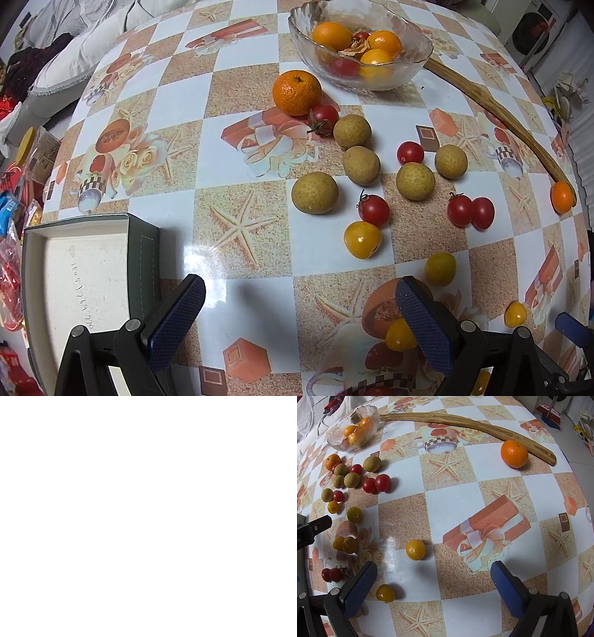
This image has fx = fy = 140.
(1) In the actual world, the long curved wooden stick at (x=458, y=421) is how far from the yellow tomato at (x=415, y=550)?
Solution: 205mm
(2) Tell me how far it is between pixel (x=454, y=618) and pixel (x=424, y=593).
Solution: 46mm
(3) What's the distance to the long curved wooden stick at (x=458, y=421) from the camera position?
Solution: 182mm
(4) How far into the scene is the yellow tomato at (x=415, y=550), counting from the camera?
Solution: 128mm
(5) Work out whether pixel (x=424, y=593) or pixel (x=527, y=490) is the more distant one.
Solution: Pixel (x=527, y=490)
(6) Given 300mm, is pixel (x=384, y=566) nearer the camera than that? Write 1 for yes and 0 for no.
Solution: 1
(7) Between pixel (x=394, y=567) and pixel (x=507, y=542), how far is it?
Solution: 133mm
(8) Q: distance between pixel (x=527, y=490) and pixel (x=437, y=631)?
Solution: 205mm
